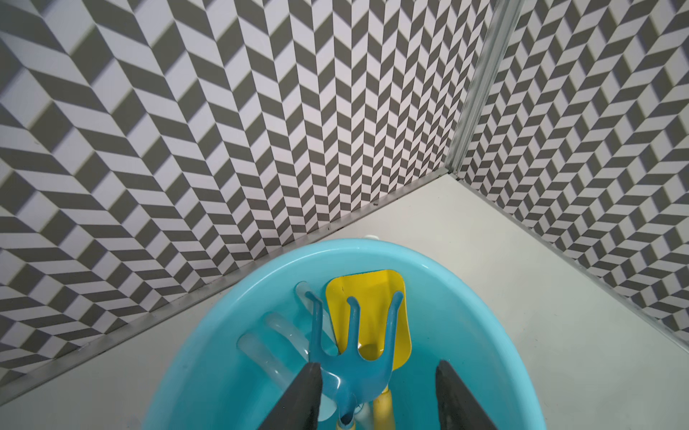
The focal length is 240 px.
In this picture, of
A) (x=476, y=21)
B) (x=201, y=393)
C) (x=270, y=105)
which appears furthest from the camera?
(x=476, y=21)

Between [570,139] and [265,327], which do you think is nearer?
[265,327]

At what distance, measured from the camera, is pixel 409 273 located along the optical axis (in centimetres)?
20.6

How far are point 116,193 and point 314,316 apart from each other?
0.803ft

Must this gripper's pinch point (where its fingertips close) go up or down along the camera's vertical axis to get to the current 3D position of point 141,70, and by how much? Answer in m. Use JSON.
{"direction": "up", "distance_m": 0.176}

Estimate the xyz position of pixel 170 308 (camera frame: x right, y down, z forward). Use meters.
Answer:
(-0.276, 0.116, 0.352)

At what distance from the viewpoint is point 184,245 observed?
0.33 m

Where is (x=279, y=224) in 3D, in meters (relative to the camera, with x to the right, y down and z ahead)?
(-0.139, 0.000, 0.426)

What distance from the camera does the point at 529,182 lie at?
1.700 ft

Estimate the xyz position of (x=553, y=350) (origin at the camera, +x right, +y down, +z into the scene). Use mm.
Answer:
(274, 167, 339)

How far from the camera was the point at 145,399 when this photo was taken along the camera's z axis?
278mm

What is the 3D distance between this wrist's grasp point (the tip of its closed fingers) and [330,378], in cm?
12.0

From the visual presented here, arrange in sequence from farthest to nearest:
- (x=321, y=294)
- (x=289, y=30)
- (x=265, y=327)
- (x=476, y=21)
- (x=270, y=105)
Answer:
(x=476, y=21), (x=270, y=105), (x=289, y=30), (x=321, y=294), (x=265, y=327)

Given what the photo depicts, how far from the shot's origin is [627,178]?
0.39 metres

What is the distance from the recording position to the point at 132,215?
0.27 meters

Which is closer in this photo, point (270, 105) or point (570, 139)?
point (270, 105)

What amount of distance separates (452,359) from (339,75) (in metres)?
0.34

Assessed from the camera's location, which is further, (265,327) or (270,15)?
(270,15)

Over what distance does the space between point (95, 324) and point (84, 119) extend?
0.26 meters

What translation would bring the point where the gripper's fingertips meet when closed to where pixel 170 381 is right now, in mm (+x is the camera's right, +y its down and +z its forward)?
(-107, 33, 41)

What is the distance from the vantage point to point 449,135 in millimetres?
588

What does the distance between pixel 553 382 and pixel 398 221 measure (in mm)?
315

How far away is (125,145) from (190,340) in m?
0.20

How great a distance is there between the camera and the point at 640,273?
1.395 feet

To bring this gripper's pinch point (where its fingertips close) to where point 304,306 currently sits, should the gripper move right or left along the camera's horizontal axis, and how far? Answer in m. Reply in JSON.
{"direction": "left", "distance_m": 0.046}

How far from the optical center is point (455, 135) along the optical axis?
0.60 metres

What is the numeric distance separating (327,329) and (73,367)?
34.4cm
